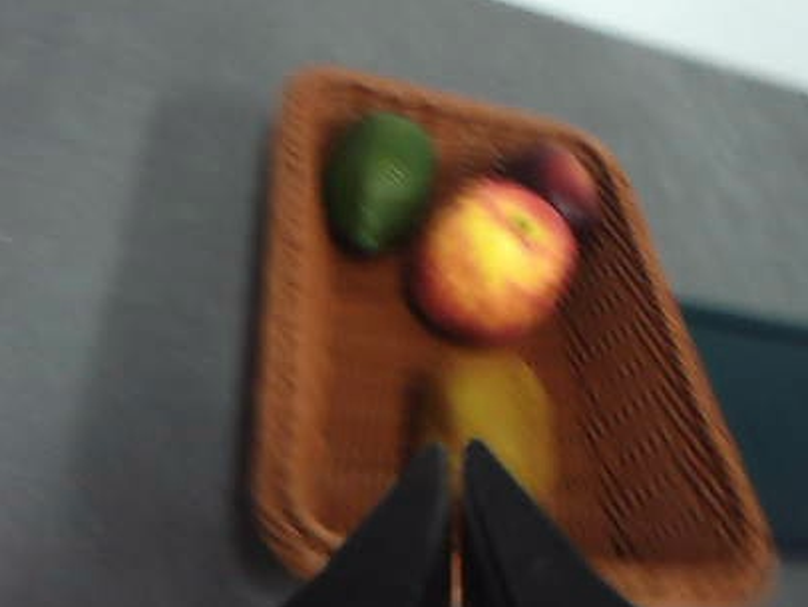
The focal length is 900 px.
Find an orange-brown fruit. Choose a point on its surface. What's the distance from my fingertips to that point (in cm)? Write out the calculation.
Where the fingertips would meet: at (464, 469), depth ≈ 12.3 cm
Orange-brown fruit: at (496, 406), depth ≈ 34.6 cm
Ahead = object depth − fingertip depth = 34.6 − 12.3 = 22.3 cm
Right of the fingertips ≈ 1.4 cm
Down from the fingertips ≈ 3.0 cm
Straight-line distance = √(ahead² + right² + down²) = √(22.3² + 1.4² + 3.0²) = 22.5 cm
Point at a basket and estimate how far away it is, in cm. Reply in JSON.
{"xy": [325, 432], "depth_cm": 36.8}
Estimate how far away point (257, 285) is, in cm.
42.5
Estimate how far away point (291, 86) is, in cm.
44.9
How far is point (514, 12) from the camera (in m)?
0.764
